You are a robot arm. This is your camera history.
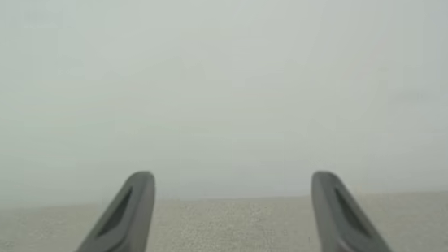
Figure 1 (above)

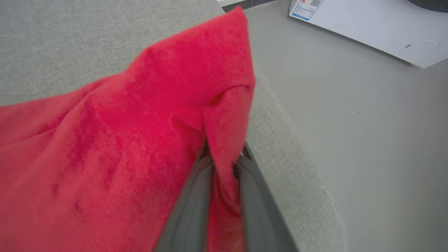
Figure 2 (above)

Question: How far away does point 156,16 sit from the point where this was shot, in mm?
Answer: 178

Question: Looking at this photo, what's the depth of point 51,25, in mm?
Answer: 153

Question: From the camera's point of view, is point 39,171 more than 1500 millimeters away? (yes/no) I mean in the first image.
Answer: No.

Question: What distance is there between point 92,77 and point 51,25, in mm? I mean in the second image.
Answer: 74

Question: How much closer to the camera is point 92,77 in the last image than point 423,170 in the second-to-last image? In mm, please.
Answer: 456

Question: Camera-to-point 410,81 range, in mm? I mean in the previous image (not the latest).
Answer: 558

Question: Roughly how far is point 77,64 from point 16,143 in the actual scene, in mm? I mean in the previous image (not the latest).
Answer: 210

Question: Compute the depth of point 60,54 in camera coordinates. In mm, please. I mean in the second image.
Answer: 145

